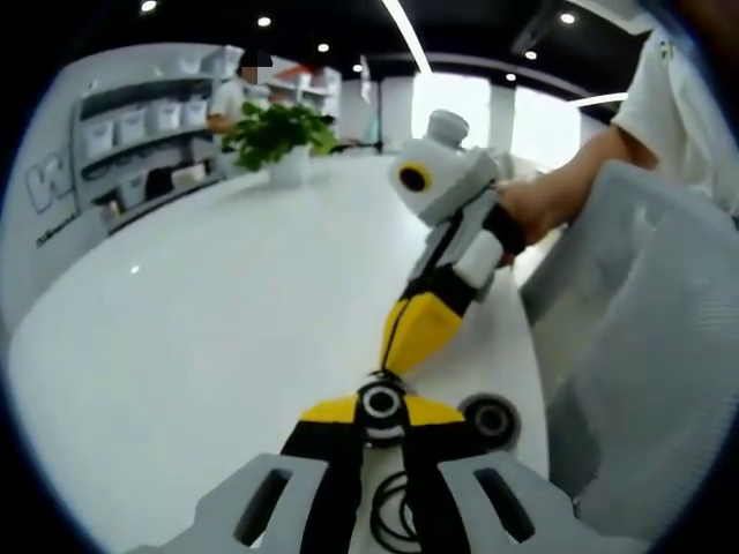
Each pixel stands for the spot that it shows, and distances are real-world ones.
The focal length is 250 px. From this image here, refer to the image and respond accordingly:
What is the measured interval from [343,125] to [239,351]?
16.653 feet

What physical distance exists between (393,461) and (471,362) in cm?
9.2

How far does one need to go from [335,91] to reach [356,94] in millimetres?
604

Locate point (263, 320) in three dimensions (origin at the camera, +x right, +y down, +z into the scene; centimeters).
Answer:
(-10.0, 3.3, 20.1)

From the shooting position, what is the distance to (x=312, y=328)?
0.196 meters

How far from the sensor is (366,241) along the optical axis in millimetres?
336

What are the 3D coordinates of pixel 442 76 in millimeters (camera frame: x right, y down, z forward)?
(1293, -4015, 3399)

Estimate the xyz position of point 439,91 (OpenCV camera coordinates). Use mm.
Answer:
(1224, -3718, 3599)

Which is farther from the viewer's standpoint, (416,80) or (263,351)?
(416,80)

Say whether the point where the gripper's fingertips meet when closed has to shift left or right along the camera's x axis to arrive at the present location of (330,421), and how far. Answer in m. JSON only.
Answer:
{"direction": "left", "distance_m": 0.021}

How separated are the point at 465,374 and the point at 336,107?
15.355 ft

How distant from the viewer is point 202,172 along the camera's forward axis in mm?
1813

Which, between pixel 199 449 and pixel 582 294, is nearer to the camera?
pixel 199 449

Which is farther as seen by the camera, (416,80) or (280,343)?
(416,80)

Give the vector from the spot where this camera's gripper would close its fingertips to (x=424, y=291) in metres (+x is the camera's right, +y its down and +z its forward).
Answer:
(0.023, -0.054, 0.019)

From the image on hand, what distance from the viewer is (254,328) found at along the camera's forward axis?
19.2cm

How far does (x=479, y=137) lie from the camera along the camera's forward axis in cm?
386.5

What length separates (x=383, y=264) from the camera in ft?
0.931

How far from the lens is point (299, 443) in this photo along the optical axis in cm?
6.7

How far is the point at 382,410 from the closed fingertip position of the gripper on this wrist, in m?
0.008

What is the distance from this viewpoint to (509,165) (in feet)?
2.472

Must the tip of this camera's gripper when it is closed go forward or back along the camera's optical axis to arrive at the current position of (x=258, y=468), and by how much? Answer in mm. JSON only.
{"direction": "back", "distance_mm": 65}

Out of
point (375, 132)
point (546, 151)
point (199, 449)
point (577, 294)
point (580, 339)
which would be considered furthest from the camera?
point (546, 151)

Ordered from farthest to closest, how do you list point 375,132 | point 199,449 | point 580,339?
point 375,132 > point 580,339 > point 199,449

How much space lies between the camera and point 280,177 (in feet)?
2.242

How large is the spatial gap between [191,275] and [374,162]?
4.025ft

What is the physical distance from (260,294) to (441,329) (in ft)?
0.611
